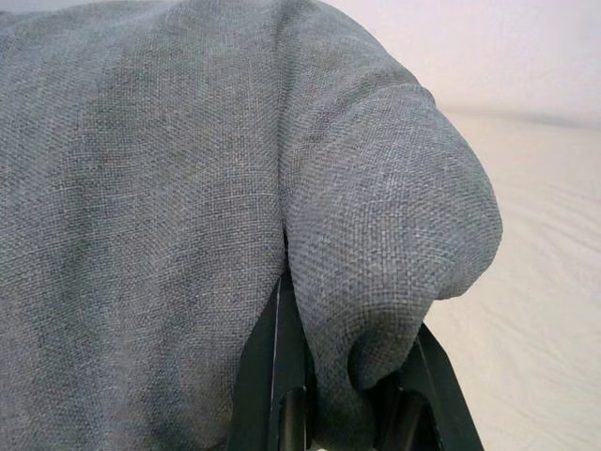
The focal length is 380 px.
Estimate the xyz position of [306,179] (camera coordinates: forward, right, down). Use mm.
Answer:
(91, 2, -9)

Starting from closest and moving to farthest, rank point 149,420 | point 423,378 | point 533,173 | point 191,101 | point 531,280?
point 423,378 < point 149,420 < point 191,101 < point 531,280 < point 533,173

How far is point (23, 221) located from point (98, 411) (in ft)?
0.16

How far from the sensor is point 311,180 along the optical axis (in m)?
0.09

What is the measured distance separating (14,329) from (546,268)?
541 millimetres

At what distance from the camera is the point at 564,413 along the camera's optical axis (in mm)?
346

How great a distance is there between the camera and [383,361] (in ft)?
0.21

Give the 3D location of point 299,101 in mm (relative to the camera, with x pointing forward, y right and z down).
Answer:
(110, 0, -34)

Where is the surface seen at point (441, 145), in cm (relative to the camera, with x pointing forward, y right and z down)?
(8.2, 3.0, -1.6)

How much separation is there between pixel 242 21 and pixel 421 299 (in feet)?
0.39

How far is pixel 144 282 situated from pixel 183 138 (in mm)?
41

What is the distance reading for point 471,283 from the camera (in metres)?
0.08

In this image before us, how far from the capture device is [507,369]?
373mm

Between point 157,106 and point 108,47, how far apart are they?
3.0cm

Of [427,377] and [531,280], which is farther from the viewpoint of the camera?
[531,280]

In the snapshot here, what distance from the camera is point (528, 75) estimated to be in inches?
28.51

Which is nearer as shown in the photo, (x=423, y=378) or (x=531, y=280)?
(x=423, y=378)

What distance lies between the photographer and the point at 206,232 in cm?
9.5

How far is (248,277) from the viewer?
0.09 metres

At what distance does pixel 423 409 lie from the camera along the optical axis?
6.2 centimetres

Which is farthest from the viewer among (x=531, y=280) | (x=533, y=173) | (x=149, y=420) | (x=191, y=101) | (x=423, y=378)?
(x=533, y=173)

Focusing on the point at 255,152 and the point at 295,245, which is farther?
the point at 255,152

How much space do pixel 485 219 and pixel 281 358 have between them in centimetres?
4.7
